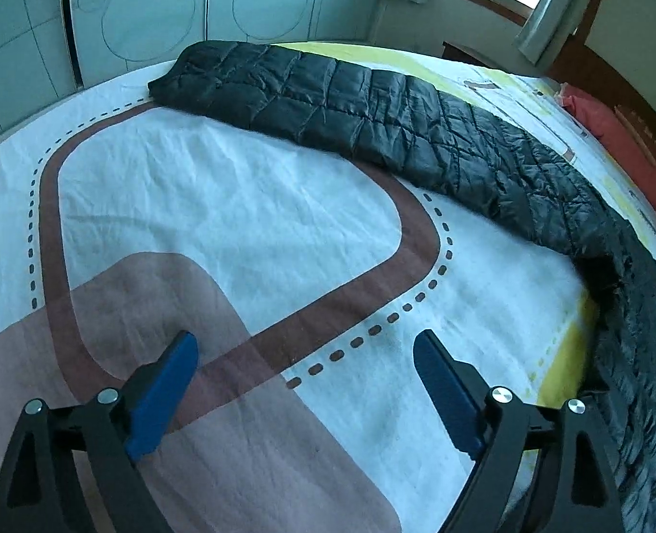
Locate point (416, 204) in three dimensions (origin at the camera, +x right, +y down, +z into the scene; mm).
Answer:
(55, -38, 176)

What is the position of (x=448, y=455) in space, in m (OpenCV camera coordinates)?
(0.053, 0.081, 0.101)

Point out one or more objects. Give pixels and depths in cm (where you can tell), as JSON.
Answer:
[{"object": "wardrobe", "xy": [124, 17]}, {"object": "folded quilted coat", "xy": [379, 118], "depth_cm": 19.9}, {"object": "patterned bedsheet", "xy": [221, 214], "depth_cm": 13.9}, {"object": "black quilted jacket", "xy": [403, 128], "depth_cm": 20.1}]

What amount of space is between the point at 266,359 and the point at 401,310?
64mm

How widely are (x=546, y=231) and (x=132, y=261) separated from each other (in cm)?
26.1

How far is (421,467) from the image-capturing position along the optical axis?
0.319 feet

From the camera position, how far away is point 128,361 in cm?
9.4

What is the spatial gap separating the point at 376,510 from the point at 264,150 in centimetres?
19.6

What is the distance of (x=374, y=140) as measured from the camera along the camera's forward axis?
0.606 ft

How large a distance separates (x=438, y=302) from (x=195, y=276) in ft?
0.377

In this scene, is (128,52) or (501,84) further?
(128,52)

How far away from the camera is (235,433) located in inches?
3.64

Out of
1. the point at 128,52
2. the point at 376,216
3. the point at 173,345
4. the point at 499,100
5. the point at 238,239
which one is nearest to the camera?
the point at 173,345

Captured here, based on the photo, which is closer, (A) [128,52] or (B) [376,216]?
(B) [376,216]

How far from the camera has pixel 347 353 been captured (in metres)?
0.119

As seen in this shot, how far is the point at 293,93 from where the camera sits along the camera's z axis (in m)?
0.194

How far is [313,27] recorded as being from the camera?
57.50 inches

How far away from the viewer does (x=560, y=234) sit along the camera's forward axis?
17.6 cm
